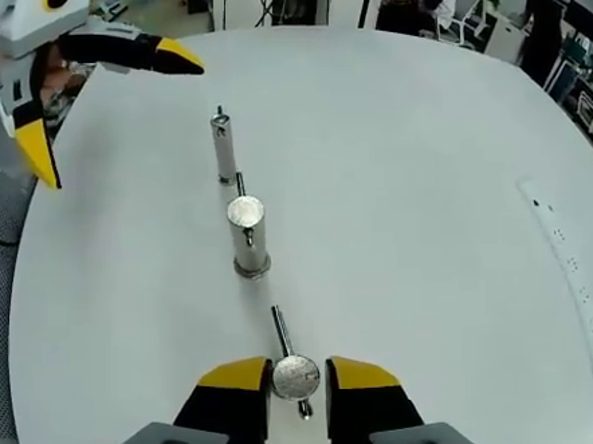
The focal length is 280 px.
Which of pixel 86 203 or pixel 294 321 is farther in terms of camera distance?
pixel 86 203

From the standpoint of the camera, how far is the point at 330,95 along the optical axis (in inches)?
12.57

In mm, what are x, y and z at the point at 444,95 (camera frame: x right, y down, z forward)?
(231, -196, 366)

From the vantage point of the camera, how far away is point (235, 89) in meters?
0.315

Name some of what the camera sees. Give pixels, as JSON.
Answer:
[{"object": "end pin", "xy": [298, 377]}]

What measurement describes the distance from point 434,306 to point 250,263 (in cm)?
13.9

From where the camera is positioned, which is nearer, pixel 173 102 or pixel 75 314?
pixel 75 314

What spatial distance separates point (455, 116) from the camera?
337 mm

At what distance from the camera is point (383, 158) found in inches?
10.50

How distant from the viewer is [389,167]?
262mm

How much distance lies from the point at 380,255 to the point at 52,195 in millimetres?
320

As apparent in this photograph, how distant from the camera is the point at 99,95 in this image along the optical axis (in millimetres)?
309

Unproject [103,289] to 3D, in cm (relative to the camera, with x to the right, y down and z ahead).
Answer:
(-14.3, 4.9, 17.2)

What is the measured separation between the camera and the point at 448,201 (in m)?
0.247

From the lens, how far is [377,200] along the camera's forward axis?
237 millimetres

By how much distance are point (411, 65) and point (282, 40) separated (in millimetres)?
224

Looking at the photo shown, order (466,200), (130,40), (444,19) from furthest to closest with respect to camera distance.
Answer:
(444,19)
(466,200)
(130,40)

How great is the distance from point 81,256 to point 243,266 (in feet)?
0.466
